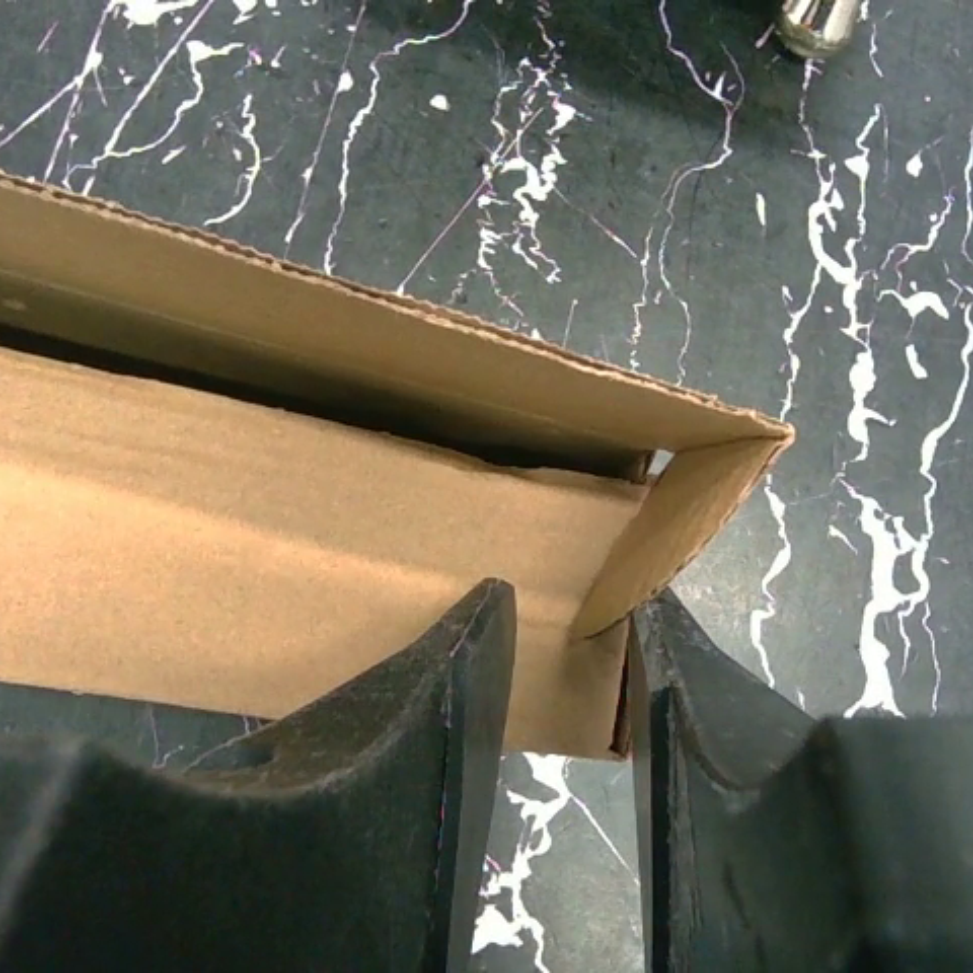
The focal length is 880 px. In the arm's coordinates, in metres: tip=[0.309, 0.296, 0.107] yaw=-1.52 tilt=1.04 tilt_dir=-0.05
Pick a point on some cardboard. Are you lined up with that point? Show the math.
Cardboard: pixel (41, 521)
Where the gripper would land, going straight down: (554, 601)
Gap right in the image ≈ -0.088 m
Gap up in the image ≈ 0.015 m
Image right, in the arm's axes = (cos(yaw), sin(yaw)) = (cos(-1.52), sin(-1.52)) = (0.051, -0.999)
Image up, in the arm's axes = (-sin(yaw), cos(yaw)) = (0.999, 0.051)
Move = gap right * image right + gap up * image up = -0.088 * (0.051, -0.999) + 0.015 * (0.999, 0.051) = (0.010, 0.089) m
Goal = tip + move = (0.309, 0.296) + (0.010, 0.089) = (0.319, 0.385) m
Distance to move = sqrt(0.010^2 + 0.089^2) = 0.090 m
Lined up (within 0.02 m)? 0.090 >= 0.02, so no
